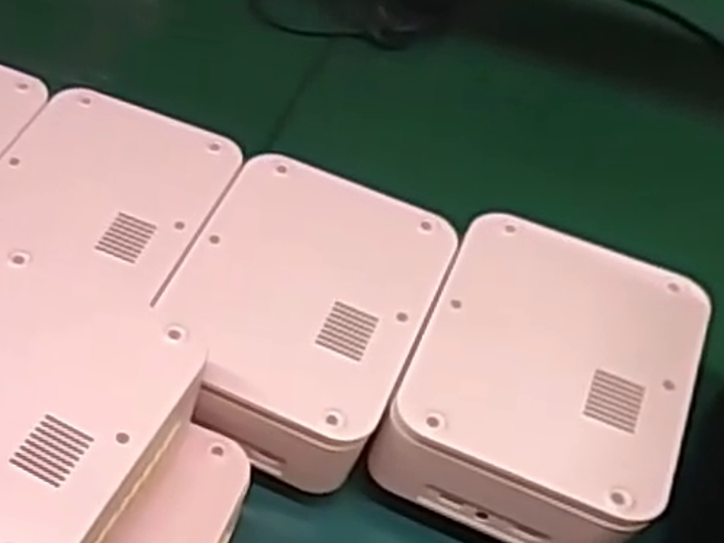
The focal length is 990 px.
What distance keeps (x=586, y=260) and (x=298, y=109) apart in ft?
0.60

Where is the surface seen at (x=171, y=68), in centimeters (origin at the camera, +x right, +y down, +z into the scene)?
(-10.9, -11.5, 57.7)

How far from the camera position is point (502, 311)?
0.43 m

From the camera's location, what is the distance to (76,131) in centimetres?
45.4

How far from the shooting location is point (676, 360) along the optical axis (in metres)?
0.43

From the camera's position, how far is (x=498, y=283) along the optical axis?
43.7cm

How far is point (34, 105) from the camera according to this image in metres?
0.46

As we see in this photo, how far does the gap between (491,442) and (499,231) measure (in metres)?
0.11

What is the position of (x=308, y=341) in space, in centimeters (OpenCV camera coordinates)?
(-2.2, 2.7, 40.1)

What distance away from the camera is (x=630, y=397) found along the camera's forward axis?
1.357ft

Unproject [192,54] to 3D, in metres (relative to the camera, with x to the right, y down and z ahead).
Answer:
(-0.099, -0.125, 0.588)

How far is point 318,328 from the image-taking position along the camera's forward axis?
407mm

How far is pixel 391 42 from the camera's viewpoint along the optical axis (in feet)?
1.94

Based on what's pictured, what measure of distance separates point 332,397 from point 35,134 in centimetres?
18.8

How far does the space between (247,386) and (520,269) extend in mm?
131

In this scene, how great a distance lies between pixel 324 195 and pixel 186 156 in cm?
6.4

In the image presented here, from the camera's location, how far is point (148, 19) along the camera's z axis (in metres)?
0.59

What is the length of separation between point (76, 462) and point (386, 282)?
170mm
